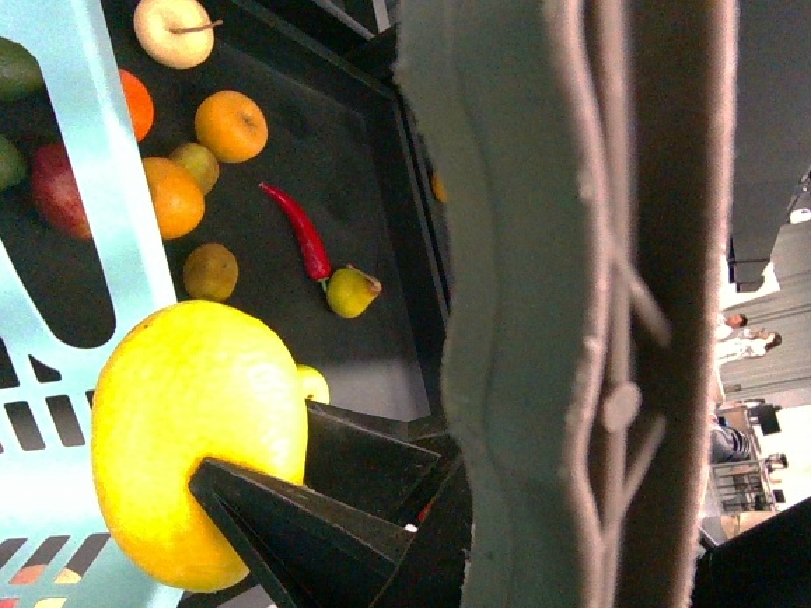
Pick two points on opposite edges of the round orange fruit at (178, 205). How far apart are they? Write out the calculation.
Actual size ≈ 7.2 cm
Endpoints: (167, 158), (186, 233)
Apparent size = sqrt((186 - 167)^2 + (233 - 158)^2) = 77 px
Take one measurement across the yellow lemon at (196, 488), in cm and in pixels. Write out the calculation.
Actual size ≈ 7.2 cm
Endpoints: (193, 590), (204, 302)
Apparent size = sqrt((204 - 193)^2 + (590 - 302)^2) = 288 px
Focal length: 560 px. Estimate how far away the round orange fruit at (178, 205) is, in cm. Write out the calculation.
Depth = focal length * actual size / apparent size = 560 * 7.2 / 77 = 52.4 cm
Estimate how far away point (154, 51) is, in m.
0.604
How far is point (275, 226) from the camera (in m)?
0.742
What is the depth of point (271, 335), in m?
0.149
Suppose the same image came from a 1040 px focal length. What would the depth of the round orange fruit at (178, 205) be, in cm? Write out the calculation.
Depth = focal length * actual size / apparent size = 1040 * 7.2 / 77 = 97.2 cm
